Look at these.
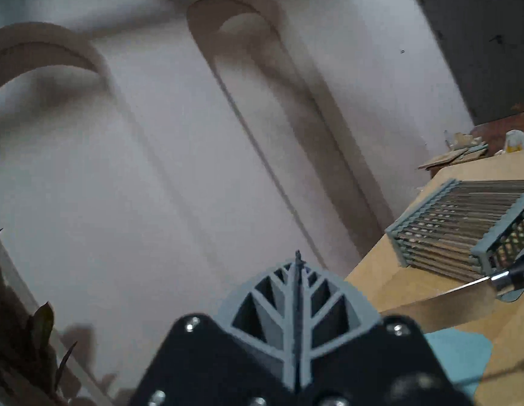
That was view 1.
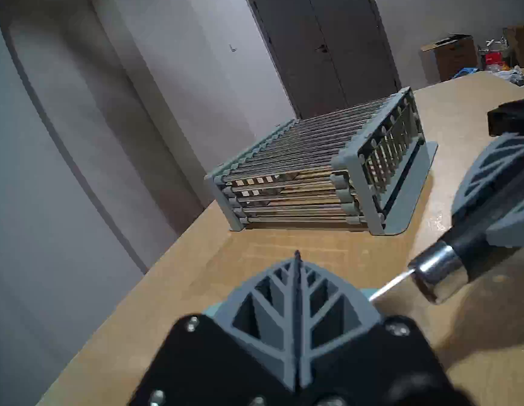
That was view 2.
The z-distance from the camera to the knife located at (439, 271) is ten centimetres.
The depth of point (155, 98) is one hundred eighty-nine centimetres.
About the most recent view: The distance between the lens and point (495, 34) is two hundred seventy-seven centimetres.
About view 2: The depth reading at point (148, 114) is one hundred ninety-seven centimetres.
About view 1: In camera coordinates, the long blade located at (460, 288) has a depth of twenty-two centimetres.
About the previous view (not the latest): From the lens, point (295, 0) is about two hundred one centimetres away.
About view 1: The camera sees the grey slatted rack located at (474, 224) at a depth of forty-one centimetres.
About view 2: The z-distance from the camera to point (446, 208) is twenty-six centimetres.
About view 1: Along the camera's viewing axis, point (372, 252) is sixty-nine centimetres out.
